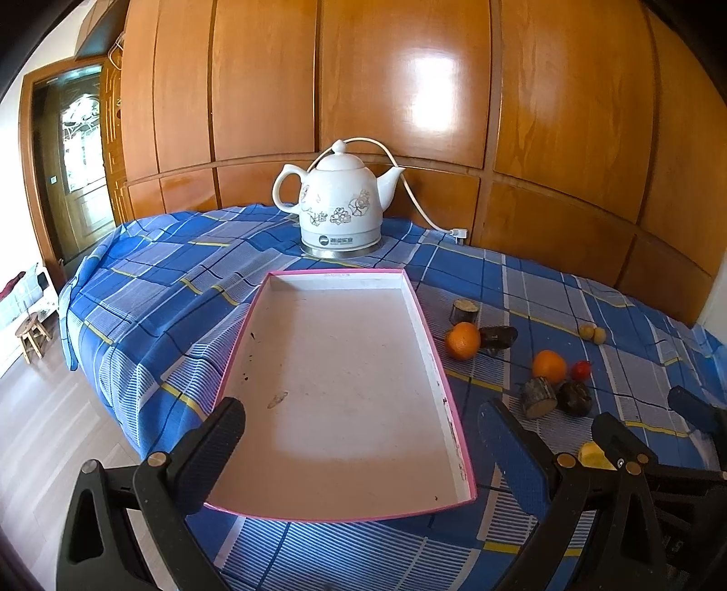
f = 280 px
Of the bare pink-edged tray located at [455, 423] and the spot at pixel [297, 146], the one with the larger depth is the spot at pixel [297, 146].
Of the spot at pixel [228, 307] and the spot at pixel [302, 139], the one farther from the camera is the spot at pixel [302, 139].
Seen from the camera, the spot at pixel [302, 153] lies at a depth of 23.4 in.
The spot at pixel [406, 91] appears at a camera distance of 16.8 in.
The estimated depth of the spot at pixel [389, 400] from the camera is 9.5 in.
The distance from the spot at pixel [297, 146] to the bare pink-edged tray located at [455, 423] is 26.6 in.
The camera is separated from the spot at pixel [410, 152] by 20.0 in.
